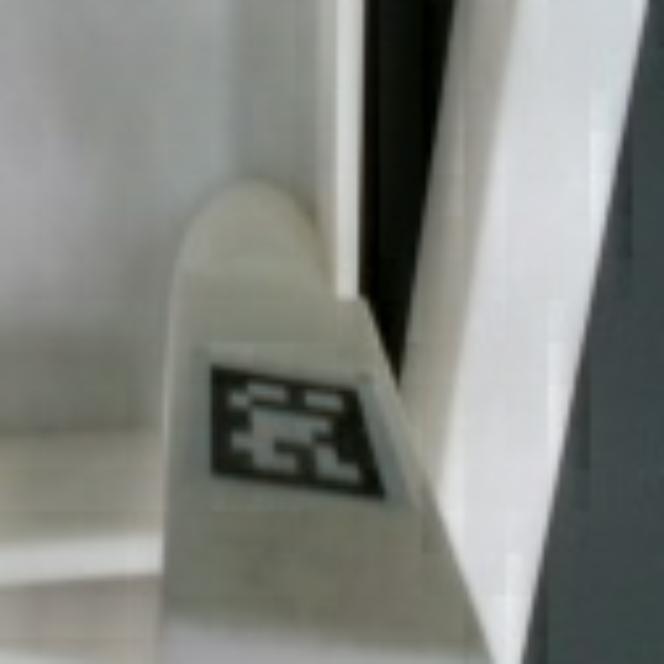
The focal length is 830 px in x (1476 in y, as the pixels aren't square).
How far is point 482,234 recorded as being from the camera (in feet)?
0.459

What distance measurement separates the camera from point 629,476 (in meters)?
0.191

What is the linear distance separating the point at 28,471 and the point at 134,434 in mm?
21

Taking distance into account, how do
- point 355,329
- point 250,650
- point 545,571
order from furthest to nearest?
1. point 545,571
2. point 355,329
3. point 250,650

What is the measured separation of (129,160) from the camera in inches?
6.25

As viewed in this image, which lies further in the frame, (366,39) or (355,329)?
(366,39)

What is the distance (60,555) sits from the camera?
143 mm

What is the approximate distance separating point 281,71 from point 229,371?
60 millimetres

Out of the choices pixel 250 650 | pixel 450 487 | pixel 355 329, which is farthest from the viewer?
pixel 450 487

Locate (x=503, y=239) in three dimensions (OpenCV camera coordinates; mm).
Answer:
(28, -9, 140)

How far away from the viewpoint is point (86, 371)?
0.163 metres

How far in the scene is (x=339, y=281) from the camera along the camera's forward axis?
13.6 cm

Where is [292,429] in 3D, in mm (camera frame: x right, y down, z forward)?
(-5, 7, 101)

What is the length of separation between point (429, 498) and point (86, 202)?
3.49 inches

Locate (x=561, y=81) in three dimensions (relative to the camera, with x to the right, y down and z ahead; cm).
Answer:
(3.6, -2.2, 13.6)

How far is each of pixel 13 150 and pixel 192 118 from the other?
0.112 ft

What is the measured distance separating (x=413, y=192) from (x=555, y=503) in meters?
0.054

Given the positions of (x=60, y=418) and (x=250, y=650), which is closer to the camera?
(x=250, y=650)

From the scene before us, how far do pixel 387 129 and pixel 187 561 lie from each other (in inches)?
3.82

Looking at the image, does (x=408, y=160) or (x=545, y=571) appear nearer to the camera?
(x=408, y=160)

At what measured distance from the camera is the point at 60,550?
0.468 ft

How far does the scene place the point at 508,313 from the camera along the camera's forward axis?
143 mm

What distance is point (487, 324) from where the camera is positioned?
0.469ft
